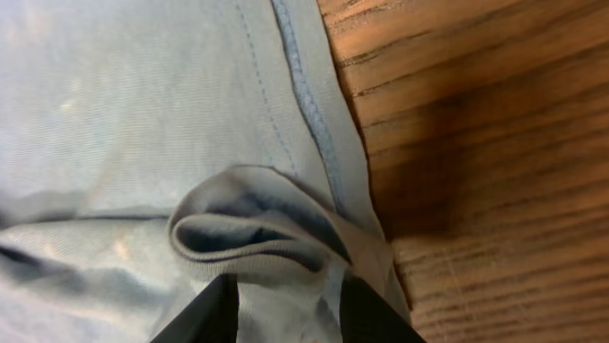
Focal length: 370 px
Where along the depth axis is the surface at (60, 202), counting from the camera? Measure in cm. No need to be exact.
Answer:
14 cm.
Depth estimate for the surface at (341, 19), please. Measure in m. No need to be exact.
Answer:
0.10 m.
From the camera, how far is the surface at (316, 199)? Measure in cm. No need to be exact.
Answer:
11 cm.
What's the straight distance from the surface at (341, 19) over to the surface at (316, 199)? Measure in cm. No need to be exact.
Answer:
5 cm.
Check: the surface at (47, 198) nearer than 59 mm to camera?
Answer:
No.
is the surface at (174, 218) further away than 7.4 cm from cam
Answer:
Yes.
